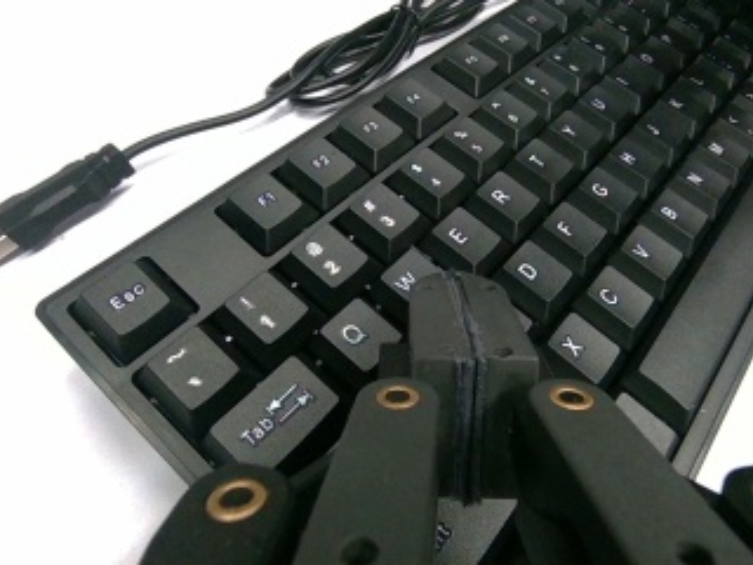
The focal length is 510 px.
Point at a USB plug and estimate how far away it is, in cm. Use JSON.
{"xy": [31, 217], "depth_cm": 12.8}
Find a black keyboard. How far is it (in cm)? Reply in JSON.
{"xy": [591, 158], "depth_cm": 15.4}
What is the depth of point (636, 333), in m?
0.12
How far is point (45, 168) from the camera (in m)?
0.15
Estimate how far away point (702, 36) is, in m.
0.20
